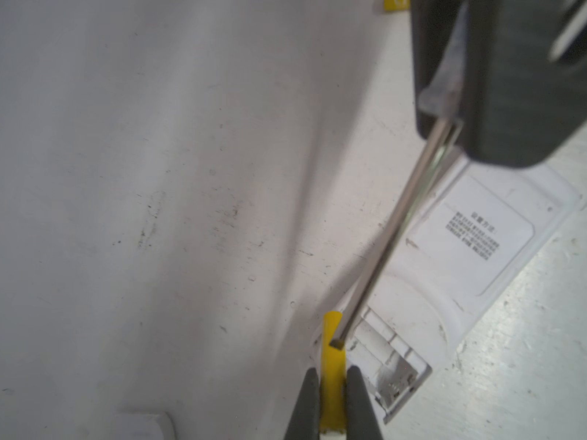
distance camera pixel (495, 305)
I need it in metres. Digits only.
0.112
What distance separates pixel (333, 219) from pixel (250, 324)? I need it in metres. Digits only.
0.077
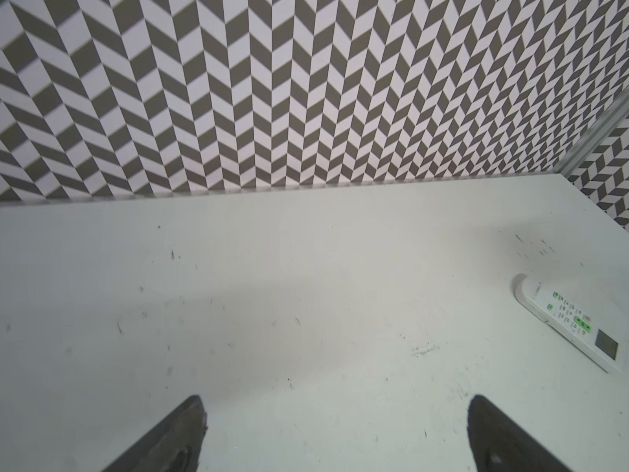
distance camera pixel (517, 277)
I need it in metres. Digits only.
0.405
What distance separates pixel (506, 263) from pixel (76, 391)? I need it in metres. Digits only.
0.568
